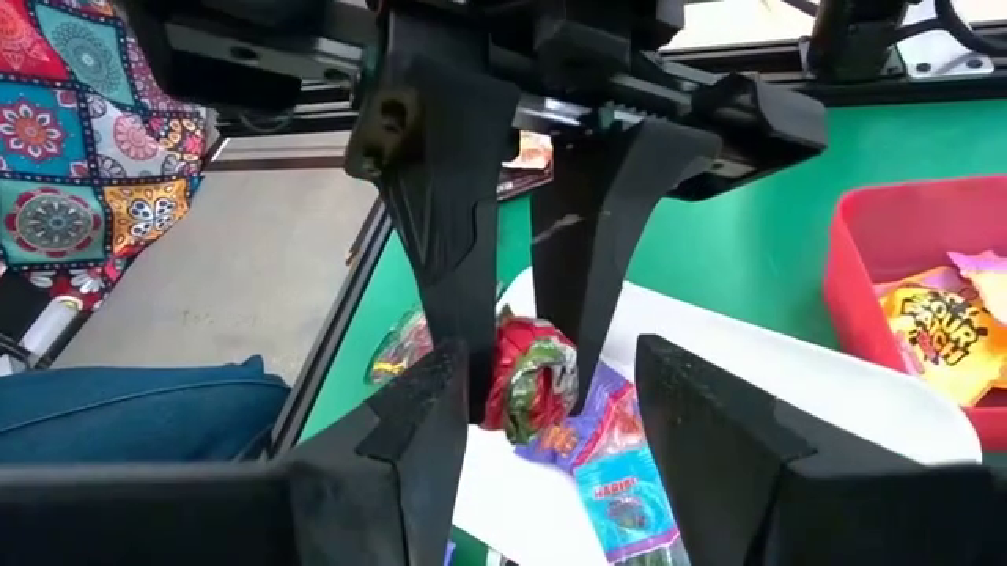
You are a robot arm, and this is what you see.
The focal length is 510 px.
1. Distance of the held candy seen at column 527, row 378 from the lens (cm)?
11.7
2. Next: overall length of the held candy seen at column 527, row 378. (in cm)
3.0
